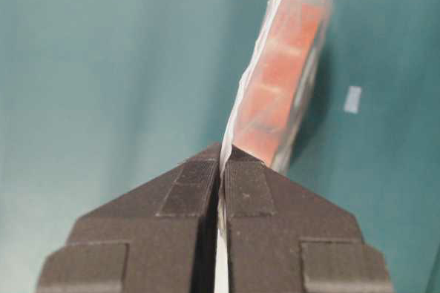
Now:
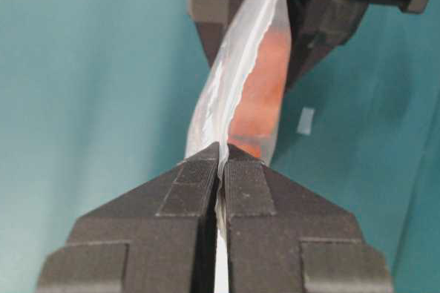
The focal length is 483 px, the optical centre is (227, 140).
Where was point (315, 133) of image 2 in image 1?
[362, 112]
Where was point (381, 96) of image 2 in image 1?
[429, 78]
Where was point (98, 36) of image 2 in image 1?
[156, 14]
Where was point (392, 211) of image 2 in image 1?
[437, 192]
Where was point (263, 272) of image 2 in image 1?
on the gripper
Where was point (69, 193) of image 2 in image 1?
[123, 163]
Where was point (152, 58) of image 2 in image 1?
[207, 36]
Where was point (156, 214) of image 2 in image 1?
on the gripper
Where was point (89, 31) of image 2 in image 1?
[148, 9]
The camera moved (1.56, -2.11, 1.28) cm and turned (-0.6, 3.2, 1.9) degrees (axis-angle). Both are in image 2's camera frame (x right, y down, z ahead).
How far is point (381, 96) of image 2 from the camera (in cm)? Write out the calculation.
Same point in image 1: (429, 78)
Lens distortion: small
Corrected for the turn = (429, 78) rotated by (0.6, -3.2, -1.9) degrees = (396, 68)
Parallax in y = 68 - 96 = -28 px
Pixels from centre = 68 - 140 = -72 px
Depth = (focal length * move down - pixels from centre * move ahead) / parallax = (483 * (-2.11) - (-72) * 1.28) / (-28) = (-1019.13 - (-92.16)) / (-28) = -926.97 / (-28) = 33.1 cm
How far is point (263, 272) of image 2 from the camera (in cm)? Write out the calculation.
Same point in image 1: it moves with the camera, so can't triangulate
Depth by eye ~ 7.7 cm
